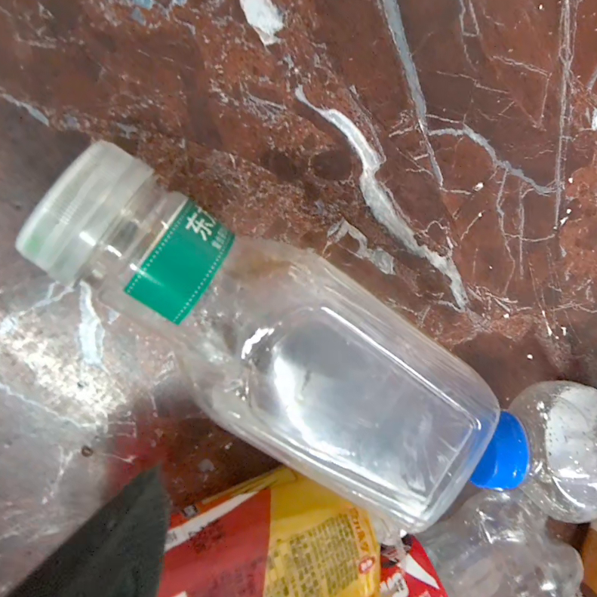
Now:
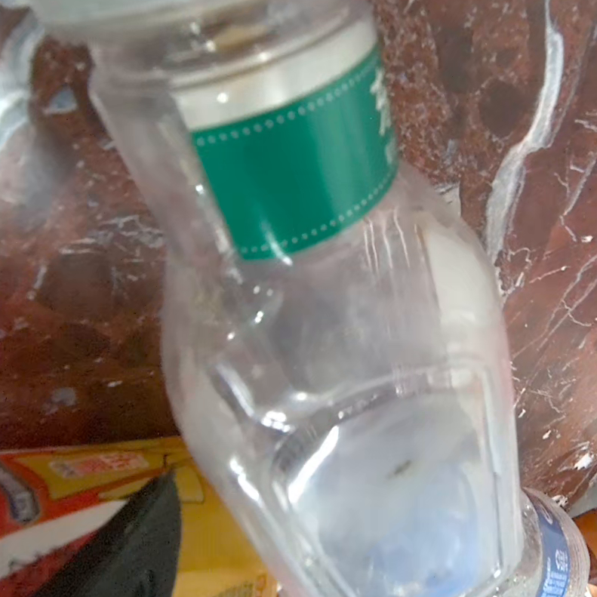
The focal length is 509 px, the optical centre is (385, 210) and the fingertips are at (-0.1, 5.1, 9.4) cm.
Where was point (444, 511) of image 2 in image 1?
[378, 393]
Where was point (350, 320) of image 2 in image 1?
[235, 320]
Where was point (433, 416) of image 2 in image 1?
[300, 340]
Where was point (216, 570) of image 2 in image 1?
[311, 511]
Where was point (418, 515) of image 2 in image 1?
[357, 401]
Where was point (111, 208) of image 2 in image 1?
[163, 349]
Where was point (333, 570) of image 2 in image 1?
[337, 458]
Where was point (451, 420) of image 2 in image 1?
[321, 338]
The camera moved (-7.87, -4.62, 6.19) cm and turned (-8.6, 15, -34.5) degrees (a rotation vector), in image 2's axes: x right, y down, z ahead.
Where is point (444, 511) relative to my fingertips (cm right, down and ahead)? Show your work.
Same point in image 1: (378, 393)
Lens distortion: small
Without the rotation = (378, 393) rotated by (8.6, -15, 34.5) degrees = (167, 247)
Disparity in x = 167 - 444 = -277 px
Pixels from centre = 167 - 385 = -218 px
Depth = (focal length * move right - pixels from centre * move ahead) / disparity = (509 * (-7.87) - (-218) * 6.19) / (-277) = (-4005.83 - (-1349.42)) / (-277) = -2656.41 / (-277) = 9.6 cm
Right of the camera ≈ 1.1 cm
Down from the camera ≈ 5.3 cm
From the fingertips = (right, down, depth) - fingertips = (1.1, 5.3, 9.6) - (-0.1, 5.1, 9.4) = (1.2, 0.2, 0.2) cm
Between the fingers? yes
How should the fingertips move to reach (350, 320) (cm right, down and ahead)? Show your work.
Same point in image 1: (235, 320)
Lens distortion: small
Without the rotation = (235, 320) rotated by (8.6, -15, 34.5) degrees = (65, 96)
Disparity in x = 65 - 350 = -285 px
Pixels from centre = 65 - 385 = -320 px
Depth = (focal length * move right - pixels from centre * move ahead) / disparity = (509 * (-7.87) - (-320) * 6.19) / (-285) = (-4005.83 - (-1980.8)) / (-285) = -2025.03 / (-285) = 7.1 cm
Right of the camera = (x - centre x) * depth / focal length = (350 - 385) * 7.1 / 509 = -0.5 cm
Down from the camera = (y - centre y) * depth / focal length = (320 - 210) * 7.1 / 509 = 1.5 cm
From the fingertips = (right, down, depth) - fingertips = (-0.5, 1.5, 7.1) - (-0.1, 5.1, 9.4) = (-0.4, -3.6, -2.3) cm
Between the fingers? no
